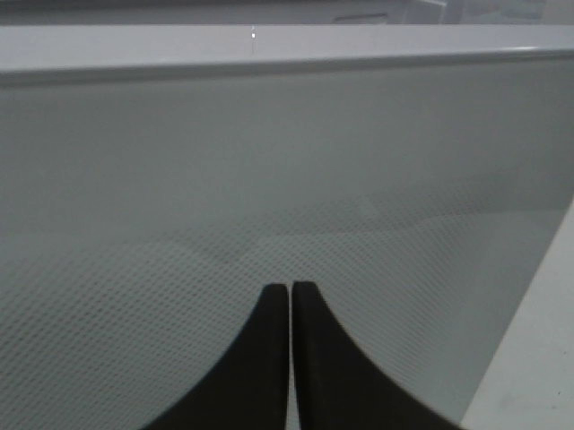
> Distance from camera: which is greater, pixel 310,398 or pixel 328,320?
pixel 328,320
> Depth estimate for pixel 532,324, please. I need it in cm. Digits only.
39.4
> Answer this for the image: pixel 252,386 closer to the camera than pixel 507,408? Reply YES or NO.
YES
> Checking: how far is pixel 313,317 from my camera right now in cm? Digits only.
9.6
